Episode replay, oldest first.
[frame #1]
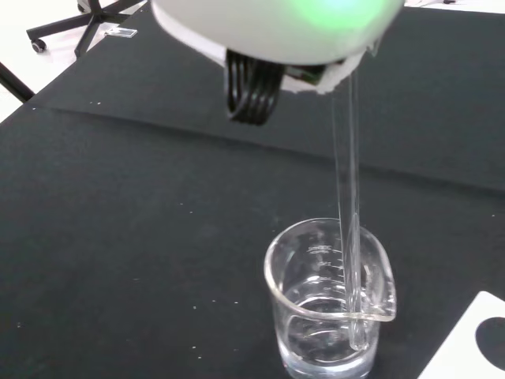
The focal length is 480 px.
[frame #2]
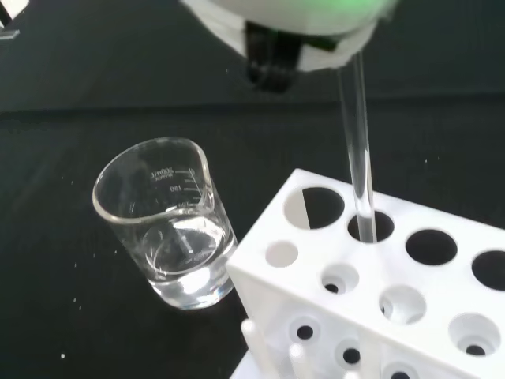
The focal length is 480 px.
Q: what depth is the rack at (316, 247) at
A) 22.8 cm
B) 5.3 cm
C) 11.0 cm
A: A
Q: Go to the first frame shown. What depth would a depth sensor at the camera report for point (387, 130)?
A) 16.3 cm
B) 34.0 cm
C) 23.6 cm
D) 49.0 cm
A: D
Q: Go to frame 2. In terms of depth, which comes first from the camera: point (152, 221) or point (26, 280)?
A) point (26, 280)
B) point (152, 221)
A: B
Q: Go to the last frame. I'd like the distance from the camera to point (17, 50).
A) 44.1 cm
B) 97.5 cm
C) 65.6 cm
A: C
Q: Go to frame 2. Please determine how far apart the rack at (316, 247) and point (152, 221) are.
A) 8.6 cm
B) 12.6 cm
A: A
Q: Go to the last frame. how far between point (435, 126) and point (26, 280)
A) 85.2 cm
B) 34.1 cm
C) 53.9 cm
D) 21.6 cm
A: B
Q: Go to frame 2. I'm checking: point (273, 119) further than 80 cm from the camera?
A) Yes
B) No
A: B
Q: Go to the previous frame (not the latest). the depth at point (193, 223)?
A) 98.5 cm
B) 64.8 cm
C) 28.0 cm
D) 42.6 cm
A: D
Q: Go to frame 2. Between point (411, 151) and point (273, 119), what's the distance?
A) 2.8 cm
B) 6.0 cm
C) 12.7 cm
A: C
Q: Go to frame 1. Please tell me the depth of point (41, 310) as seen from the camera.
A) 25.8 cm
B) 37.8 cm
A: B
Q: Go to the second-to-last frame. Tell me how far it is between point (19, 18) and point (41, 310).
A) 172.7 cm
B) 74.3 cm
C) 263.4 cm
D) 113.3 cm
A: C
